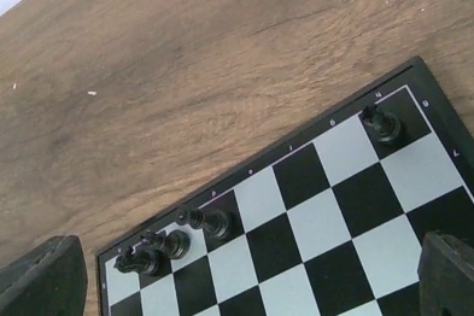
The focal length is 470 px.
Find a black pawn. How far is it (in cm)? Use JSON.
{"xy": [215, 222], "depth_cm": 29.5}
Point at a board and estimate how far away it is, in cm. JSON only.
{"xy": [303, 298], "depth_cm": 25.3}
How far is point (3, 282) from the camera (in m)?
0.073
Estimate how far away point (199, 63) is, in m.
0.405
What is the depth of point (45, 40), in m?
0.608
